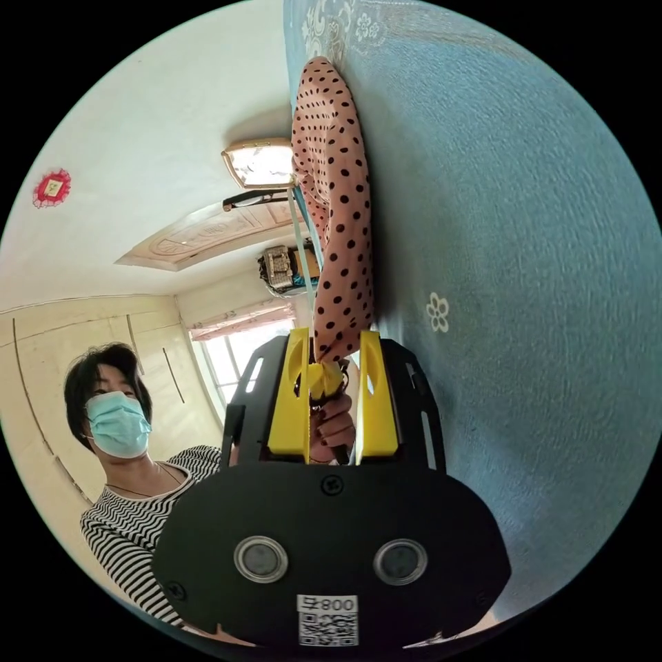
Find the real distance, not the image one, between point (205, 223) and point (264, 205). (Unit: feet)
Around 2.2 feet
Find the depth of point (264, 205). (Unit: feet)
Around 5.4 feet
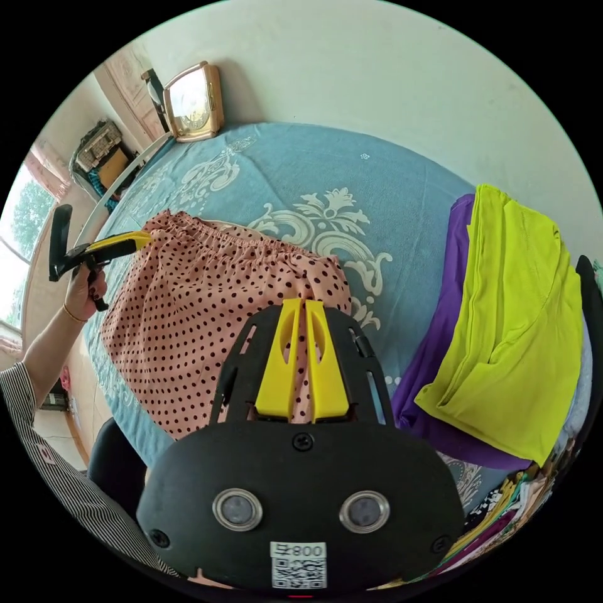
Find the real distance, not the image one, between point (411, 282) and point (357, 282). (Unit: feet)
Around 0.3 feet
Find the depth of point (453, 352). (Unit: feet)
Around 0.5 feet
